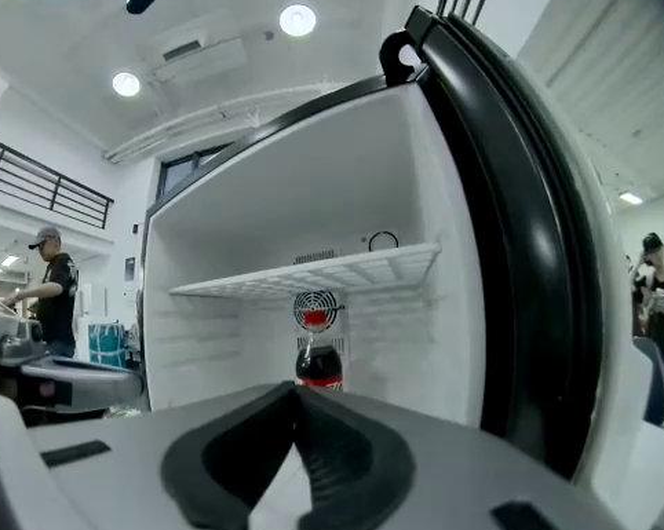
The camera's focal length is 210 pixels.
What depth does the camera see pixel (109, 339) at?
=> 191.8cm.
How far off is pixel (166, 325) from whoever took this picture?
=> 24.9cm.
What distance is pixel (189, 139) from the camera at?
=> 326.6cm.
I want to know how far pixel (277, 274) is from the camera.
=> 19.7cm.
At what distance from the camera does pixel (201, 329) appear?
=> 30.8cm.
